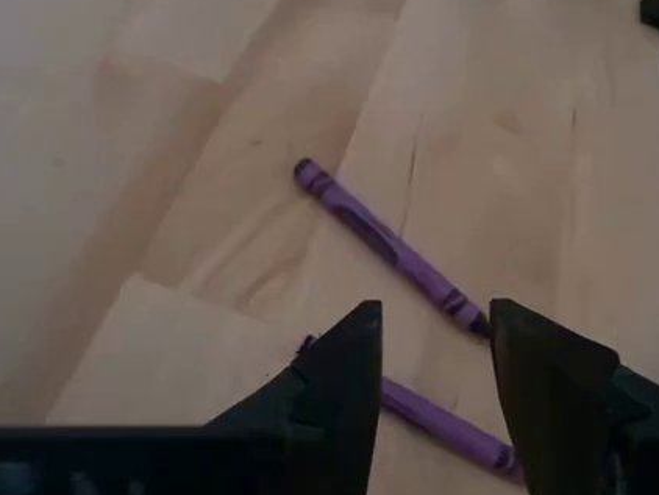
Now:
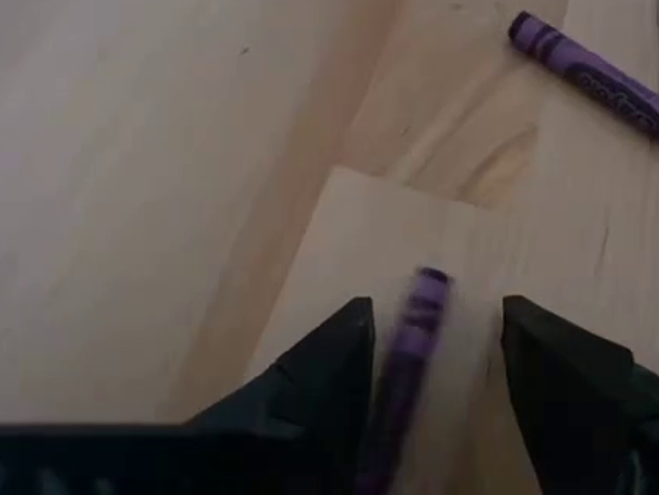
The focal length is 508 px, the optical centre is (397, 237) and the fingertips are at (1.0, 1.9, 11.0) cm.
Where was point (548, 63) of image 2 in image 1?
[322, 200]
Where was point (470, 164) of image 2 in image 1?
[249, 280]
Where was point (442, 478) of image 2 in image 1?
out of view
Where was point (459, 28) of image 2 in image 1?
[256, 161]
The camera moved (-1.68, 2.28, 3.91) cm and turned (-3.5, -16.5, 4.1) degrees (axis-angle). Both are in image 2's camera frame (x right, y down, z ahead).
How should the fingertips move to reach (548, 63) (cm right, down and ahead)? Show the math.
Match in image 1: (322, 200)
Lens distortion: small
With the camera's turn undone = (322, 200) rotated by (3.5, 16.5, -4.1) degrees = (466, 169)
Parallax in y = 169 - 63 = 106 px
Pixels from centre = 169 - 237 = -68 px
Depth = (focal length * move down - pixels from centre * move ahead) / parallax = (508 * 2.28 - (-68) * 3.91) / 106 = (1158.24 - (-265.88)) / 106 = 1424.12 / 106 = 13.4 cm
Right of the camera = (x - centre x) * depth / focal length = (548 - 397) * 13.4 / 508 = 4.0 cm
Down from the camera = (y - centre y) * depth / focal length = (63 - 237) * 13.4 / 508 = -4.6 cm
Offset = (right, down, depth) - fingertips = (4.0, -4.6, 13.4) - (1.0, 1.9, 11.0) = (3.0, -6.5, 2.4) cm
Would closing now pinch that exact spot? no
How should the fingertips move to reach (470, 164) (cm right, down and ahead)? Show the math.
Match in image 1: (249, 280)
Lens distortion: small
With the camera's turn undone = (249, 280) rotated by (3.5, 16.5, -4.1) degrees = (402, 253)
Parallax in y = 253 - 164 = 89 px
Pixels from centre = 253 - 237 = 16 px
Depth = (focal length * move down - pixels from centre * move ahead) / parallax = (508 * 2.28 - 16 * 3.91) / 89 = (1158.24 - 62.56) / 89 = 1095.68 / 89 = 12.3 cm
Right of the camera = (x - centre x) * depth / focal length = (470 - 397) * 12.3 / 508 = 1.8 cm
Down from the camera = (y - centre y) * depth / focal length = (164 - 237) * 12.3 / 508 = -1.8 cm
Offset = (right, down, depth) - fingertips = (1.8, -1.8, 12.3) - (1.0, 1.9, 11.0) = (0.8, -3.7, 1.3) cm
Would closing now pinch that exact spot? no
